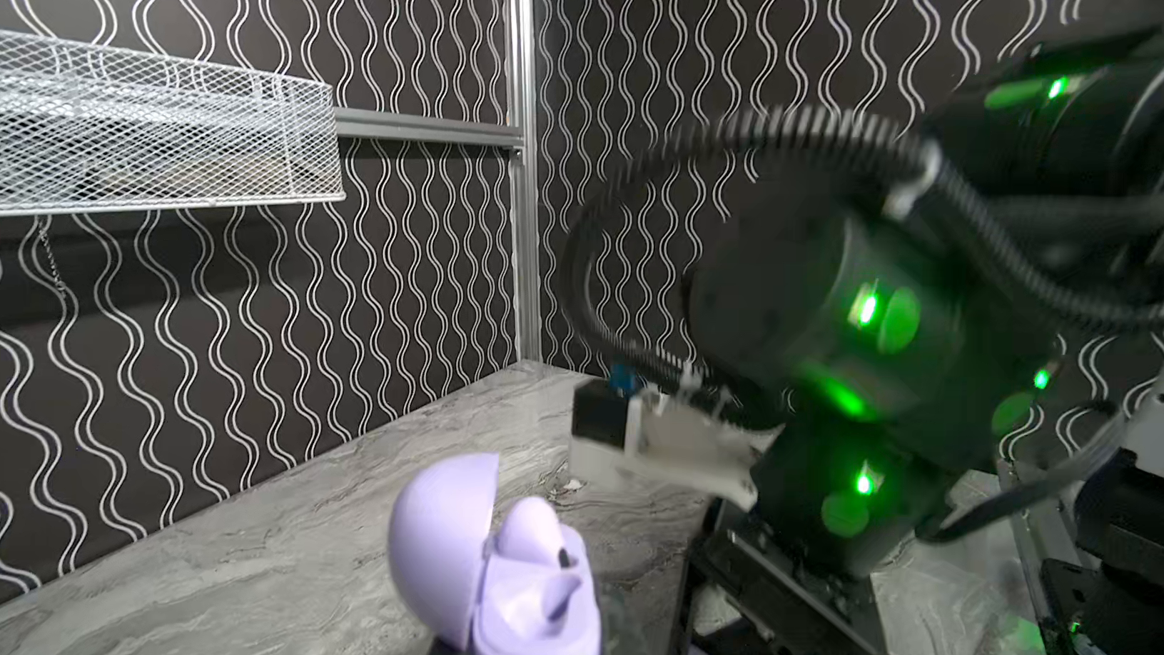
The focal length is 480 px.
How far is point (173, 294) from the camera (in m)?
0.519
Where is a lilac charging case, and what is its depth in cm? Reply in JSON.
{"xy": [501, 593], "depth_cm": 7.0}
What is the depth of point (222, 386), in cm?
56.7
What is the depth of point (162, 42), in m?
0.480
